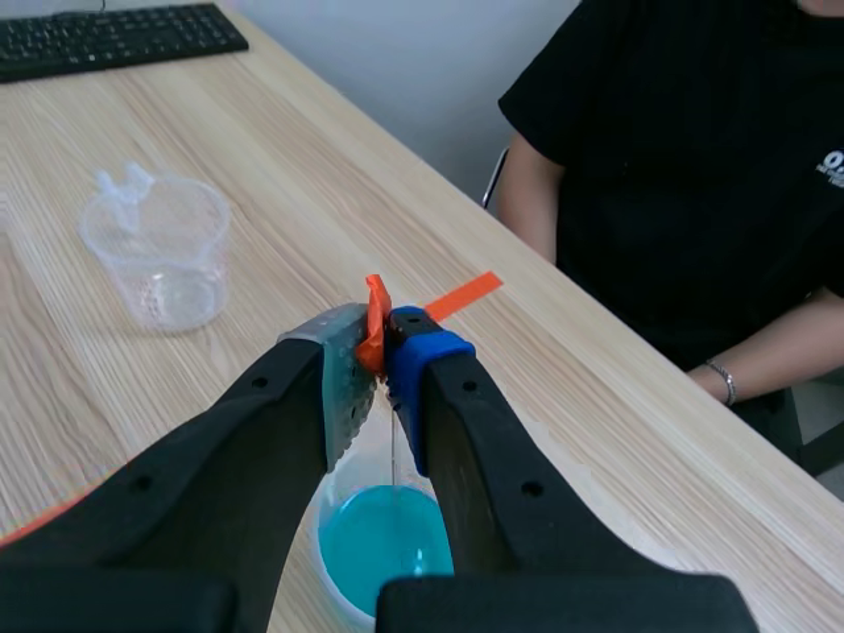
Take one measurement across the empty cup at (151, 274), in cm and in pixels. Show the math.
Actual size: about 11.3 cm
Endpoints: (149, 329), (157, 176)
Size in the image = sqrt((157 - 149)^2 + (329 - 176)^2) = 153 px
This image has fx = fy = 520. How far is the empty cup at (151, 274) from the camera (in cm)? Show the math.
Distance = focal length * actual size / size in the image = 520 * 11.3 / 153 = 38.4 cm
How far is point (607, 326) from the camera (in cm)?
47.7
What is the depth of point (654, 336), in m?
0.648
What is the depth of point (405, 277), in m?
0.474
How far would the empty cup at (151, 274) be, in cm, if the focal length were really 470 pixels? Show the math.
Distance = focal length * actual size / size in the image = 470 * 11.3 / 153 = 34.7 cm
